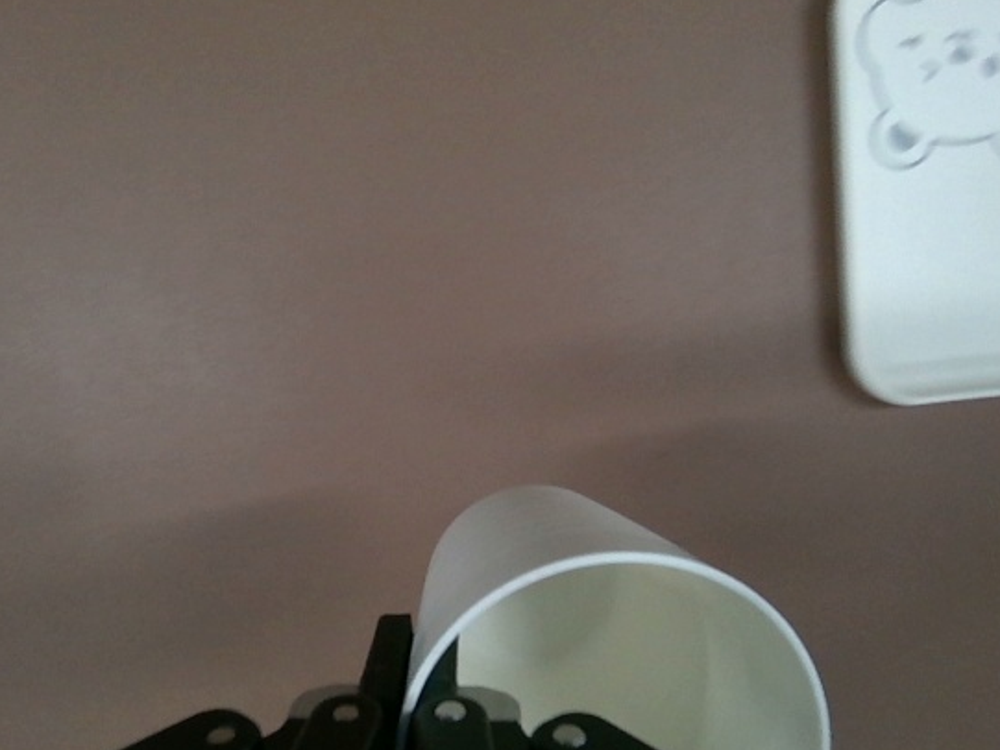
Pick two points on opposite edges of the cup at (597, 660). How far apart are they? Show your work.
True size ≈ 7.0 cm
Opposite edges: (411, 663), (808, 657)
Apparent size = sqrt((808 - 411)^2 + (663 - 657)^2) = 397 px
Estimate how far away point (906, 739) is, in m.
0.379
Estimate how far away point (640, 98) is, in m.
0.343
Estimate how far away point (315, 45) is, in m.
0.331
